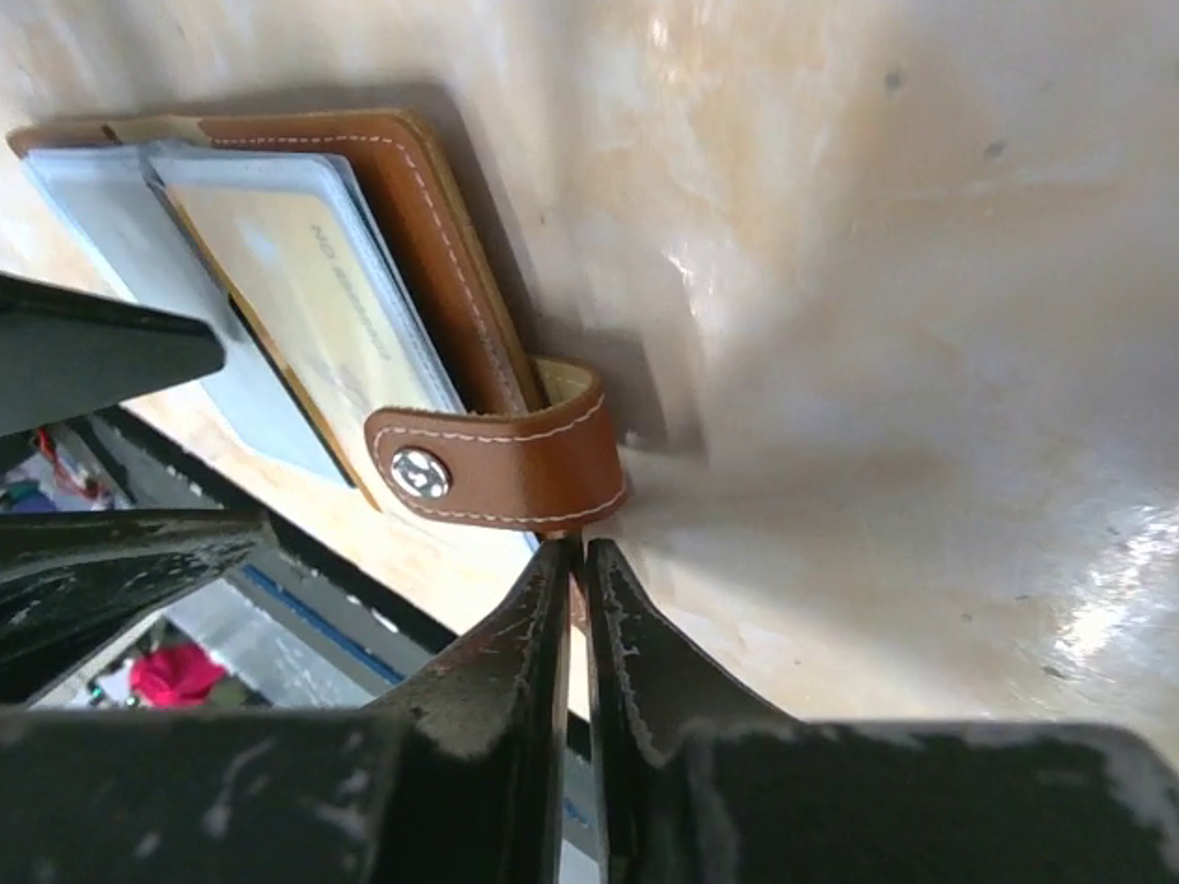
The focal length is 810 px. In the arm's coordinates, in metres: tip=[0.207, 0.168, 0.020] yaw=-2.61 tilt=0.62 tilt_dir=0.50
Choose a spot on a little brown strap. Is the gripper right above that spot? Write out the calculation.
Little brown strap: pixel (532, 463)
Spot straight below the gripper: (609, 519)
Error right in the image: about 0.000 m
Error up in the image: about 0.035 m
Image right, in the arm's axes = (cos(yaw), sin(yaw)) = (cos(-2.61), sin(-2.61)) = (-0.862, -0.507)
Image up, in the arm's axes = (-sin(yaw), cos(yaw)) = (0.507, -0.862)
Move = error right * image right + error up * image up = 0.000 * (-0.862, -0.507) + 0.035 * (0.507, -0.862) = (0.018, -0.030) m
New position = tip + move = (0.207, 0.168) + (0.018, -0.030) = (0.225, 0.138) m
Length of the move = sqrt(0.018^2 + (-0.030)^2) = 0.035 m
Lined up (within 0.02 m)? 0.035 >= 0.02, so no
